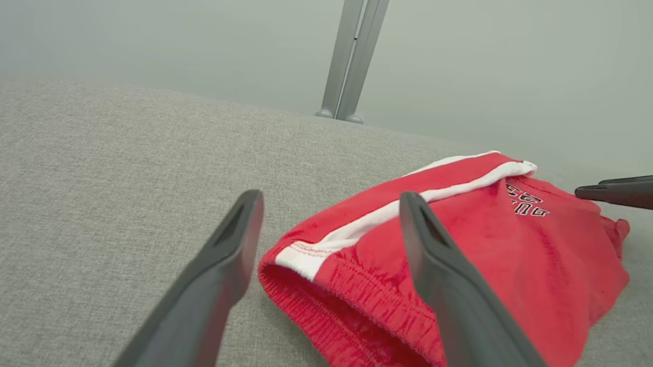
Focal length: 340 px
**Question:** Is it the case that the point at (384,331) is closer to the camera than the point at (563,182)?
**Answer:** Yes

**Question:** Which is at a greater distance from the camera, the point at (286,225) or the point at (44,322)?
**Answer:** The point at (286,225)

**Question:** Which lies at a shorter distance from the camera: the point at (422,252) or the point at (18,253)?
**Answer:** The point at (422,252)

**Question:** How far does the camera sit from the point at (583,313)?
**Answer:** Approx. 18.7 cm

